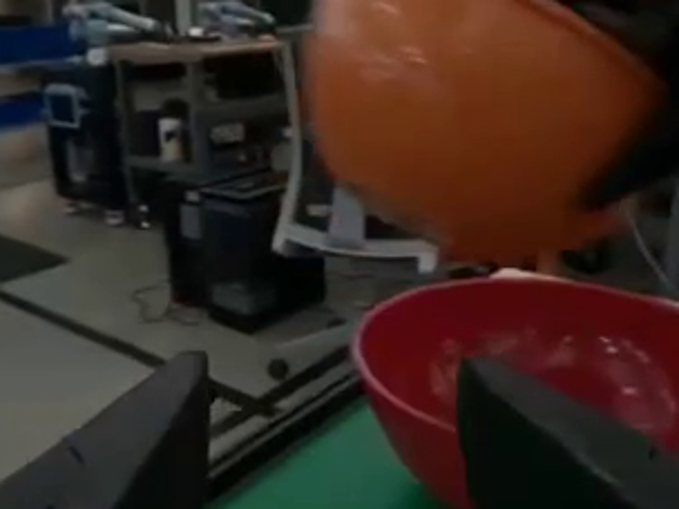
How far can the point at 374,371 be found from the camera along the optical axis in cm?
48.8

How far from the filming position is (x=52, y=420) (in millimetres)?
2094

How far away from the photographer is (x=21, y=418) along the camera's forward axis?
210.5 cm

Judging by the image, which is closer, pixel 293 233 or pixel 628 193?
pixel 628 193

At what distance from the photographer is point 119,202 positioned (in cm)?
403.5

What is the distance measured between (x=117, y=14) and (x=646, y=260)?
284.1cm

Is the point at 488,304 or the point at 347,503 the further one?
the point at 488,304

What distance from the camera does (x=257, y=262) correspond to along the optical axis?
102.36 inches

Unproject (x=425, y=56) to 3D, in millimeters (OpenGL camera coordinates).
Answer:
(36, 84, -312)

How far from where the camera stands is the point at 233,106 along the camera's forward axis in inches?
146.27

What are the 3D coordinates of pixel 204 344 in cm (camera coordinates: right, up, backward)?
(-49.0, -32.6, -257.8)

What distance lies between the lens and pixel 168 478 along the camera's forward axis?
0.078m

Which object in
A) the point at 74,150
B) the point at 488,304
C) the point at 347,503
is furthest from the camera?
the point at 74,150

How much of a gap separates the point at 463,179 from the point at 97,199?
4091 mm

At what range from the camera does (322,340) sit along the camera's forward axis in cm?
242.5

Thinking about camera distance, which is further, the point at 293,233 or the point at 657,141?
the point at 293,233

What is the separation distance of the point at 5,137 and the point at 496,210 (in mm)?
5449

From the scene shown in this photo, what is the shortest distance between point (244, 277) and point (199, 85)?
4.650ft

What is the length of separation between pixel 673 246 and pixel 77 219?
308.2 centimetres

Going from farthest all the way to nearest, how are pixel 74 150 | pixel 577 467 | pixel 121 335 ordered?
pixel 74 150, pixel 121 335, pixel 577 467

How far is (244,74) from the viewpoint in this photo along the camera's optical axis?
153.64 inches

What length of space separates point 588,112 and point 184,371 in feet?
0.865

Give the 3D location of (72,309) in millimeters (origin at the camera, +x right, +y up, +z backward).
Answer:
(-1100, -225, -2896)
